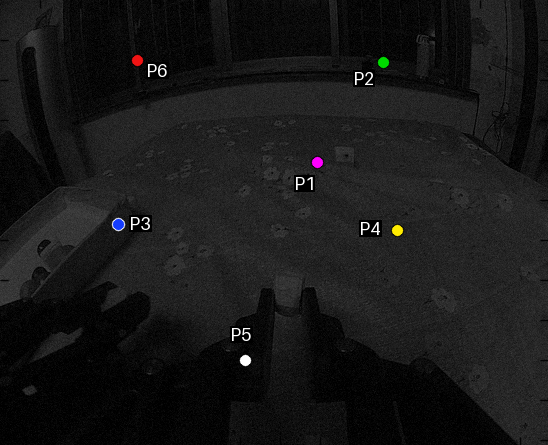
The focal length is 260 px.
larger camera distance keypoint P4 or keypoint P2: keypoint P2
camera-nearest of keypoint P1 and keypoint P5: keypoint P5
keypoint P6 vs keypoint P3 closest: keypoint P3
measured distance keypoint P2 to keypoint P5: 1344 mm
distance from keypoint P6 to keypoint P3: 1566 mm
